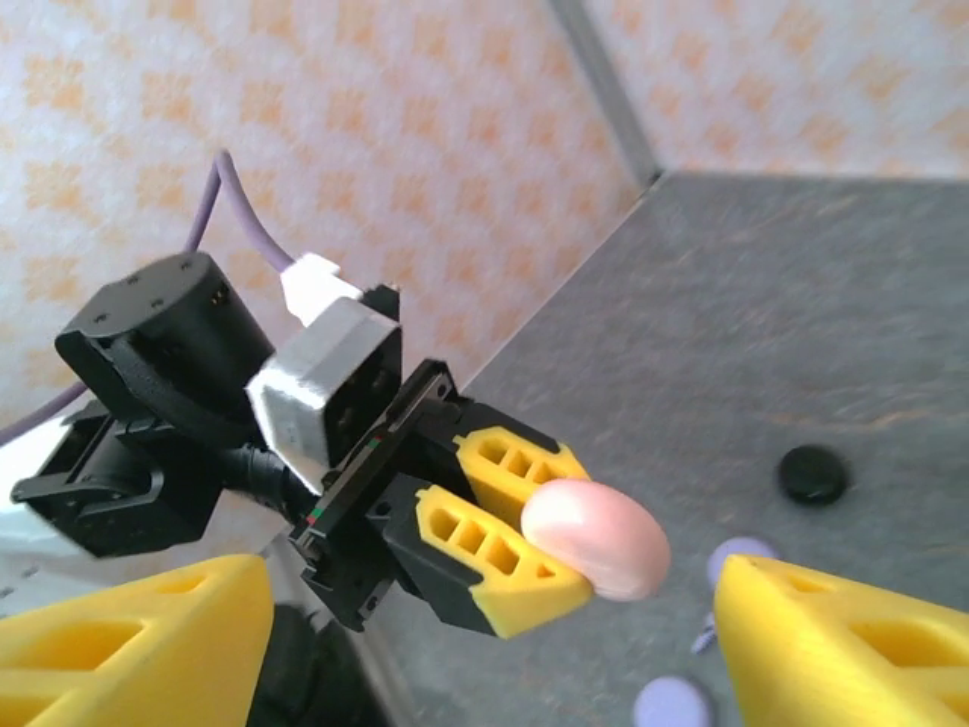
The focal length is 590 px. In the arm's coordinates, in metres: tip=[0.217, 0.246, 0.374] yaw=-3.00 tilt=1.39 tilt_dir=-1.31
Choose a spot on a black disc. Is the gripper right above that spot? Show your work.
Black disc: pixel (813, 474)
Where the gripper would land: below the image
Offset right in the image ≈ 0.067 m
Offset up in the image ≈ 0.233 m
Image right, in the arm's axes = (cos(yaw), sin(yaw)) = (cos(-3.00), sin(-3.00)) = (-0.990, -0.141)
Image up, in the arm's axes = (-sin(yaw), cos(yaw)) = (0.141, -0.990)
Move = offset right × image right + offset up × image up = 0.067 × (-0.990, -0.141) + 0.233 × (0.141, -0.990) = (-0.033, -0.240) m
Target = tip + move = (0.217, 0.246) + (-0.033, -0.240) = (0.184, 0.006) m
Length of the move = √((-0.033)² + (-0.240)²) = 0.242 m
Lined up (within 0.02 m)? 0.242 ≥ 0.02, so no
